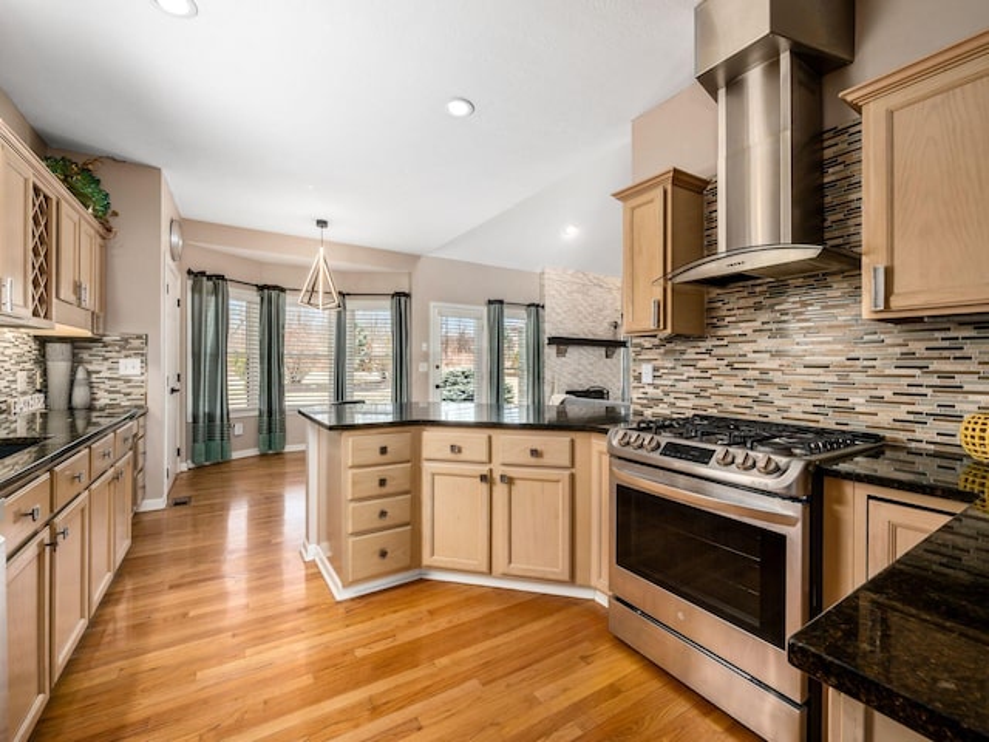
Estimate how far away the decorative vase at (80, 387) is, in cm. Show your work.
Endpoints: (82, 364), (80, 409)
Real size ≈ 30.6 cm
Apparent size = √((82 - 80)² + (409 - 364)²) = 45 px
Focal length ≈ 480 px
Depth = focal length · real size / apparent size = 480 · 30.6 / 45 = 326.4 cm
